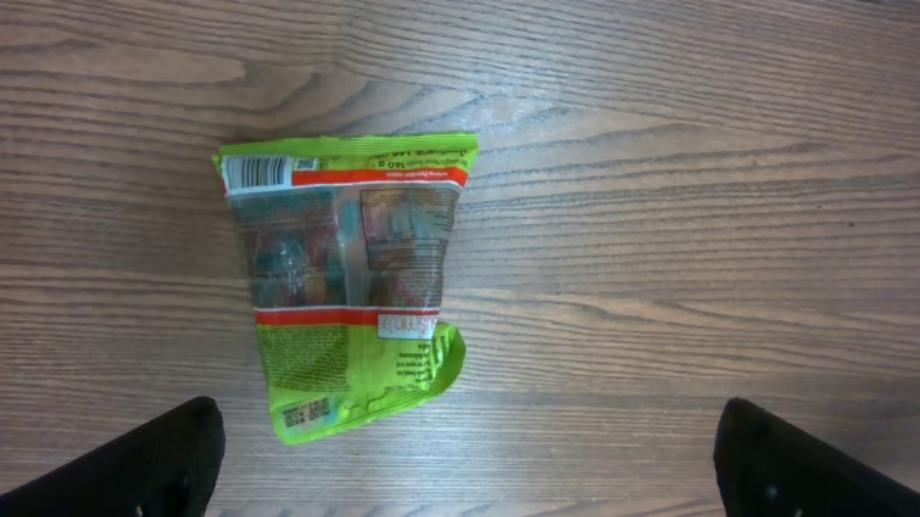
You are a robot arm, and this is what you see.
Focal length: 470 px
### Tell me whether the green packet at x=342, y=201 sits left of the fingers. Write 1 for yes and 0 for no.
1

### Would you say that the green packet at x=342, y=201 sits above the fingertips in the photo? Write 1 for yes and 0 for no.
1.

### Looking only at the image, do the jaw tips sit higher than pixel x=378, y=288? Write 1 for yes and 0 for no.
0.

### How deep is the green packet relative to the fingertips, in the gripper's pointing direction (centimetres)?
16.1 centimetres.

